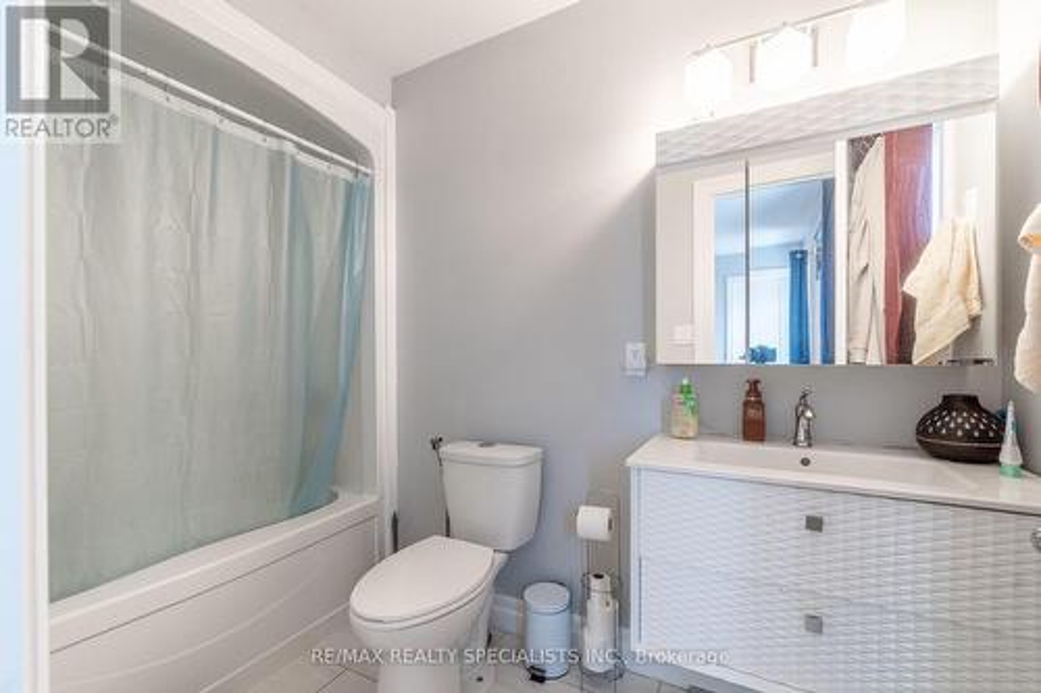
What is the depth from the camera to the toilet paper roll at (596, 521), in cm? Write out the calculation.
Opposite edges: (575, 523), (613, 523)
Real size parallel to the image plane ≈ 11.4 cm
Size in pixels = 613 - 575 = 38 px
Focal length ≈ 460 px
Distance = focal length × real size / size in pixels = 460 × 11.4 / 38 = 138.0 cm
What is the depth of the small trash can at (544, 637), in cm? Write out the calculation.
Opposite edges: (546, 581), (549, 679)
Real size parallel to the image plane ≈ 33.0 cm
Size in pixels = √((549 - 546)² + (679 - 581)²) = 98 px
Distance = focal length × real size / size in pixels = 460 × 33.0 / 98 = 154.9 cm
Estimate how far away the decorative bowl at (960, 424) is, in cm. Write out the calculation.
Opposite edges: (915, 428), (1004, 428)
Real size parallel to the image plane ≈ 21.6 cm
Size in pixels = 1004 - 915 = 89 px
Distance = focal length × real size / size in pixels = 460 × 21.6 / 89 = 111.6 cm
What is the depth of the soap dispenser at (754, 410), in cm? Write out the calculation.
Opposite edges: (754, 377), (753, 442)
Real size parallel to the image plane ≈ 19.3 cm
Size in pixels = √((754 - 753)² + (442 - 377)²) = 65 px
Distance = focal length × real size / size in pixels = 460 × 19.3 / 65 = 136.6 cm
